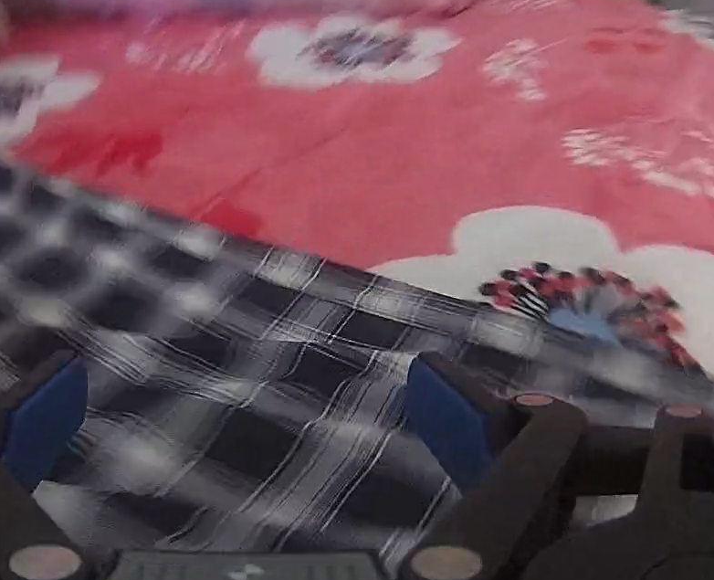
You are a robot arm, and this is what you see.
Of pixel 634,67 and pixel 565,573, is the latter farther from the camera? No
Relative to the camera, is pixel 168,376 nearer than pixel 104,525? No
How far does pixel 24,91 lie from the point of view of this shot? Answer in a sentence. The estimated depth of pixel 24,91 from the camera is 637 mm.
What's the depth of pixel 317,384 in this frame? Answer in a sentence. Pixel 317,384 lies at roughly 302 mm from the camera.
